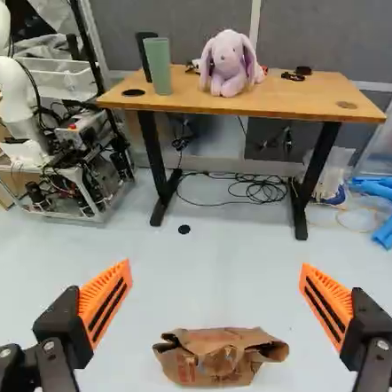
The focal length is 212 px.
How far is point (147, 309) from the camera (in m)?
0.947
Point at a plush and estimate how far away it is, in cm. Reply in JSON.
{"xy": [229, 65], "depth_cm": 77.0}
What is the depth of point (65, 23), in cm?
221.1
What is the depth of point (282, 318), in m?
0.939
